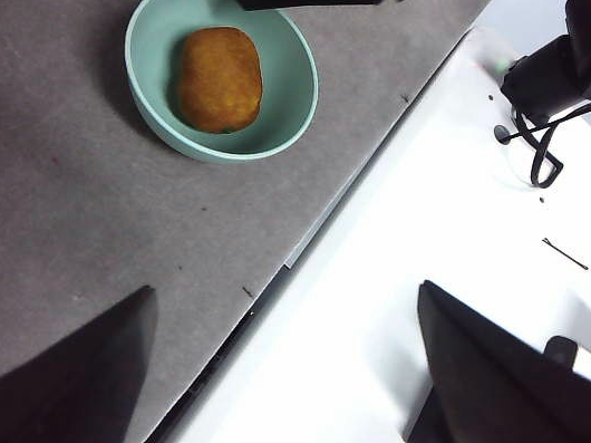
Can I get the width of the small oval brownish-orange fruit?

Roughly 5.3 cm.

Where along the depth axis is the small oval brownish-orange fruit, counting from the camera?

Roughly 31.0 cm.

